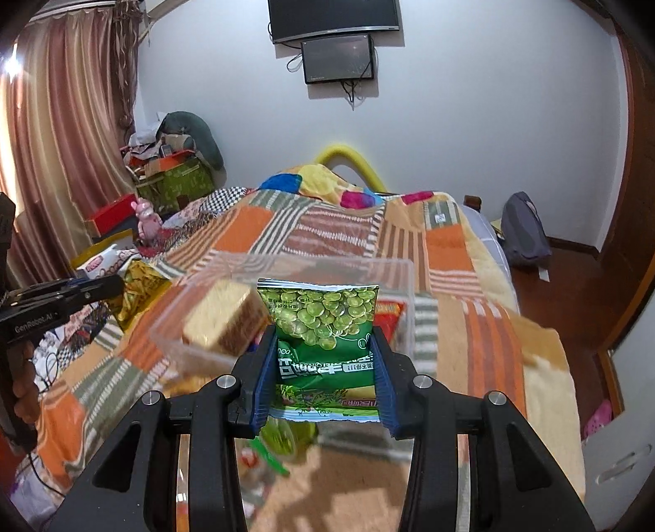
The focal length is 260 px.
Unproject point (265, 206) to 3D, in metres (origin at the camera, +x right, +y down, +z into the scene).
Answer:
(-0.180, -0.174, 0.723)

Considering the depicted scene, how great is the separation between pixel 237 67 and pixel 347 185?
1246 millimetres

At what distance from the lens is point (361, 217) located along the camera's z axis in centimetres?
63.0

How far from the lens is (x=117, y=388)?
0.237m

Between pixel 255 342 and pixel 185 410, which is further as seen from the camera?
pixel 255 342

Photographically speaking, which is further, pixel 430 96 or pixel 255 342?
pixel 430 96

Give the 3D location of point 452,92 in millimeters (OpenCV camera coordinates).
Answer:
(696, -961, 1060)

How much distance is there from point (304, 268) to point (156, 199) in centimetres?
165.5

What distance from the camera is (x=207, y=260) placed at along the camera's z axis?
0.600 m

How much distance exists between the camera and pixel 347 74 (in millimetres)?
1100

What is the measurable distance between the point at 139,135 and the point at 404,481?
2.224 meters

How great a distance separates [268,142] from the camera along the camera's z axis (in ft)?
4.968

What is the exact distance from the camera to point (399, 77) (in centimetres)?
109.8

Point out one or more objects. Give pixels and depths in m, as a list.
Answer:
- grey backpack (523, 229): 1.138 m
- green pea bag (325, 324): 0.106 m
- bin (395, 266): 0.275 m
- cake slab (223, 318): 0.214 m
- green cup (283, 436): 0.162 m

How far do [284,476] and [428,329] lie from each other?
21.2 cm

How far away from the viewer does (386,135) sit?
4.373ft

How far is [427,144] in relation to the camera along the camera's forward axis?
50.94 inches
